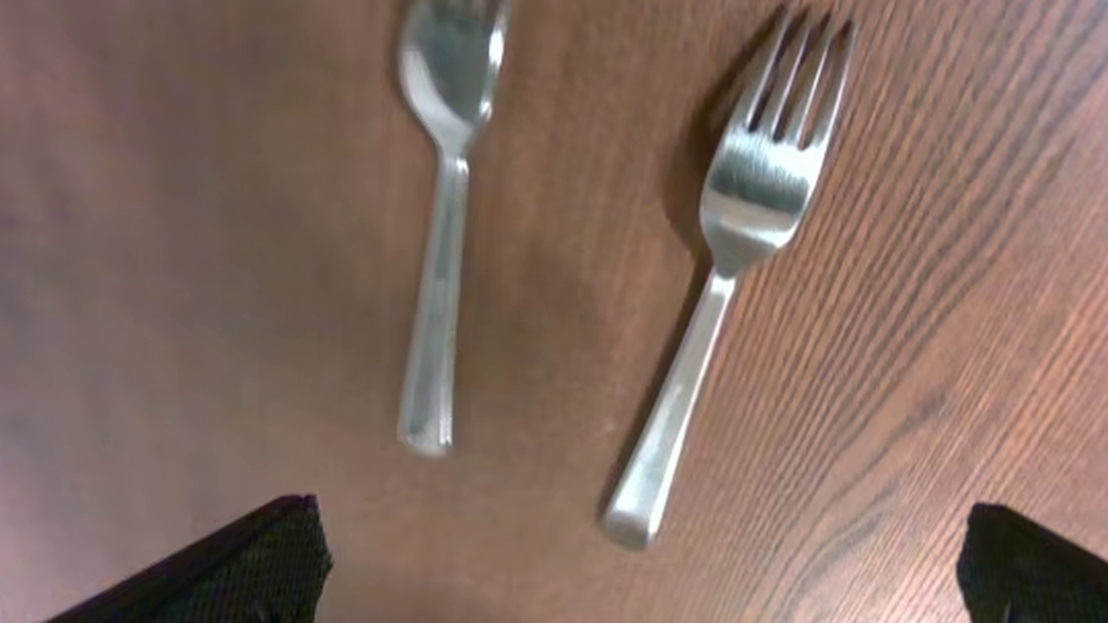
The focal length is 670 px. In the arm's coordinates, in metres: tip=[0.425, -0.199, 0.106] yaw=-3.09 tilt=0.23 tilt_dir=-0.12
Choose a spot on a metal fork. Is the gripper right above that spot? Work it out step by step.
Metal fork: at (769, 159)
Spot straight below the gripper: (724, 275)
Gap right in the image ≈ 0.010 m
Gap up in the image ≈ 0.034 m
Image right, in the arm's axes = (cos(yaw), sin(yaw)) = (cos(-3.09), sin(-3.09)) = (-0.999, -0.052)
Image up, in the arm's axes = (-sin(yaw), cos(yaw)) = (0.052, -0.999)
Move = gap right × image right + gap up × image up = 0.010 × (-0.999, -0.052) + 0.034 × (0.052, -0.999) = (-0.008, -0.034) m
New position = tip + move = (0.425, -0.199) + (-0.008, -0.034) = (0.417, -0.233) m
Length of the move = √((-0.008)² + (-0.034)²) = 0.035 m
Lined up (within 0.02 m)? 0.035 ≥ 0.02, so no
